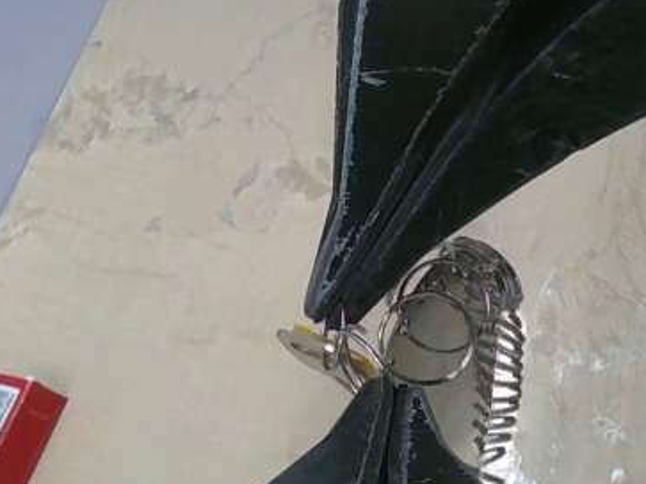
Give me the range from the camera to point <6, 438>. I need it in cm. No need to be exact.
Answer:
55
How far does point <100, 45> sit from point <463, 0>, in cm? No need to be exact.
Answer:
82
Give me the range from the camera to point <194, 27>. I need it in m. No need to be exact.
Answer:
0.80
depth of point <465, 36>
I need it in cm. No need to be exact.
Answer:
10
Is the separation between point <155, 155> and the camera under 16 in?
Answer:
Nope.
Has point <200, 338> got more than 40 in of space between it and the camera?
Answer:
Nope.
